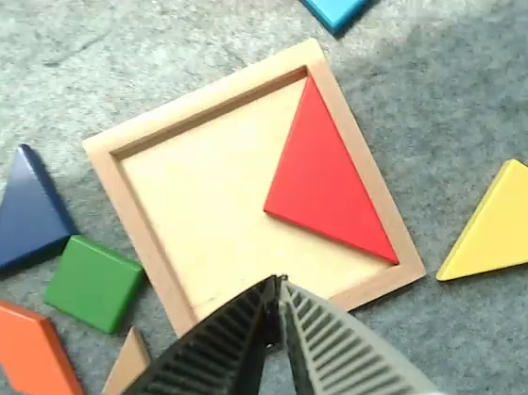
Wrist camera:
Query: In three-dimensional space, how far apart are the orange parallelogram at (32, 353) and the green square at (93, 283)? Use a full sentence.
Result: The straight-line distance between the orange parallelogram at (32, 353) and the green square at (93, 283) is 4.3 centimetres.
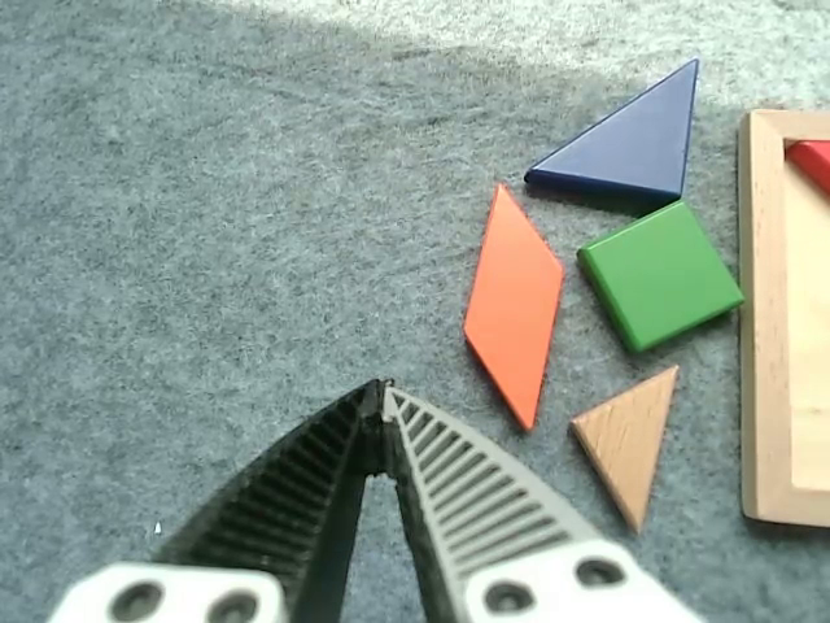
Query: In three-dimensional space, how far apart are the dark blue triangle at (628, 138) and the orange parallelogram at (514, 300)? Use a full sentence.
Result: The straight-line distance between the dark blue triangle at (628, 138) and the orange parallelogram at (514, 300) is 6.2 centimetres.
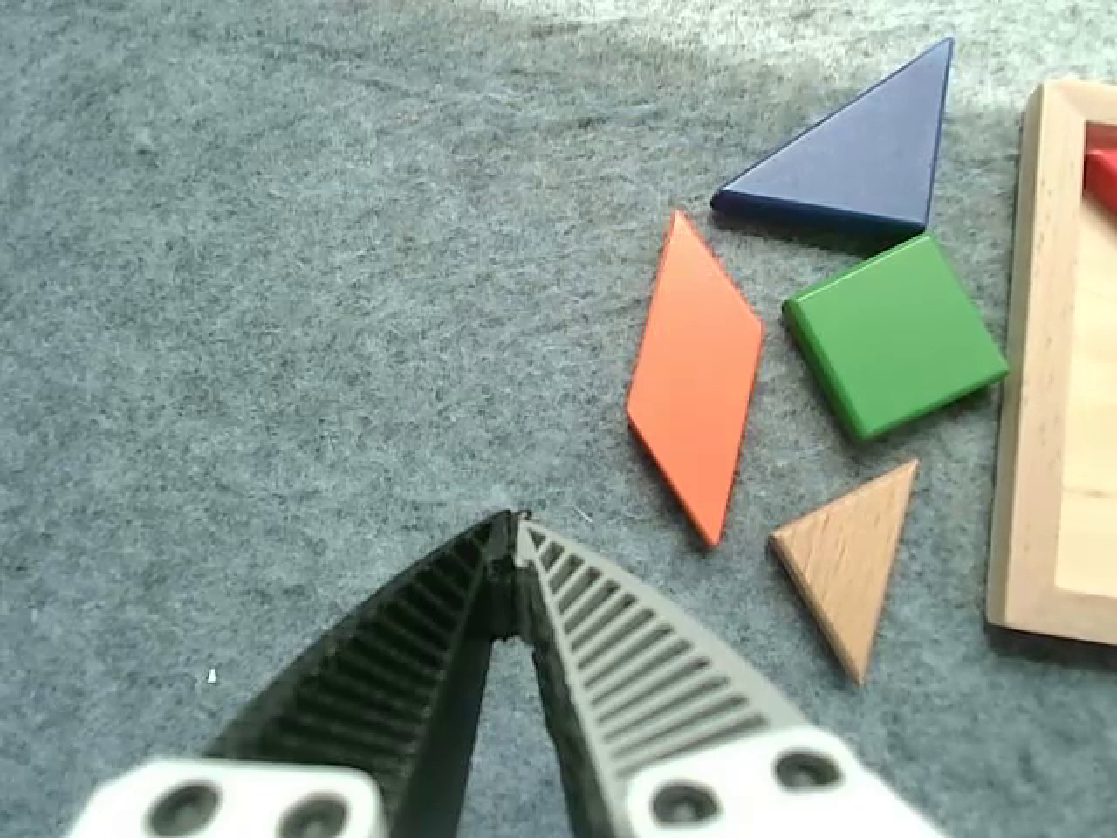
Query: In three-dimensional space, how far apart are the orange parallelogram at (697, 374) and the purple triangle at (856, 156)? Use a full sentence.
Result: The straight-line distance between the orange parallelogram at (697, 374) and the purple triangle at (856, 156) is 6.1 centimetres.
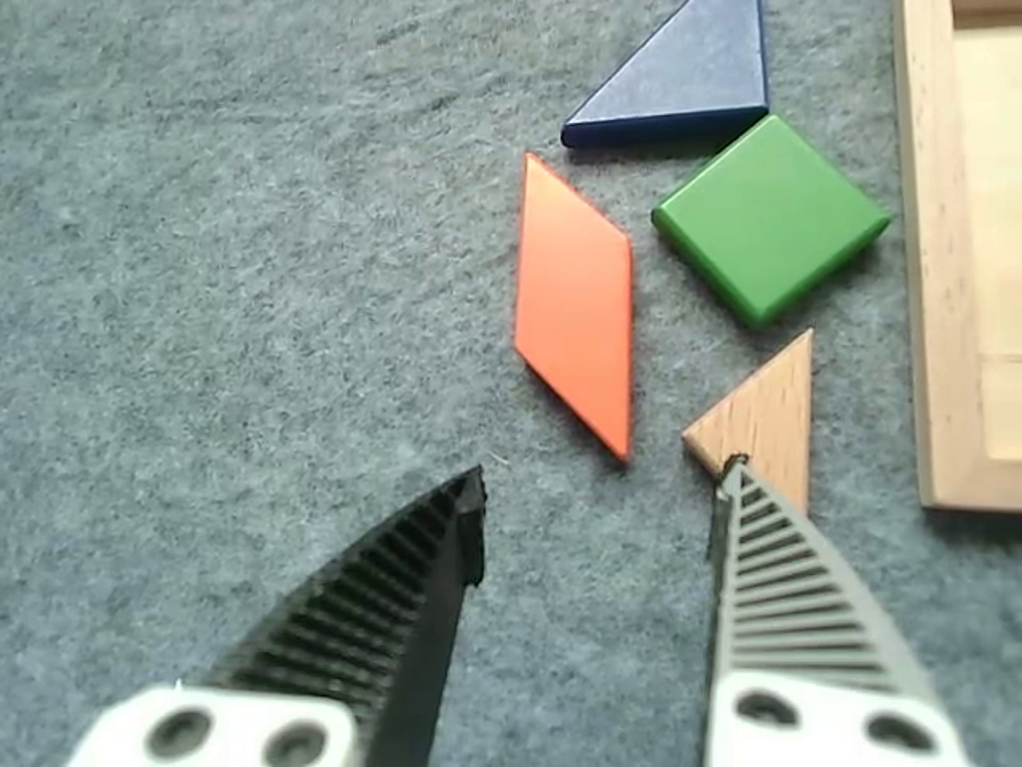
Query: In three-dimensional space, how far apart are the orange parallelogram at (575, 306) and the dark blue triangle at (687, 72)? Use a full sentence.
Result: The straight-line distance between the orange parallelogram at (575, 306) and the dark blue triangle at (687, 72) is 6.1 centimetres.
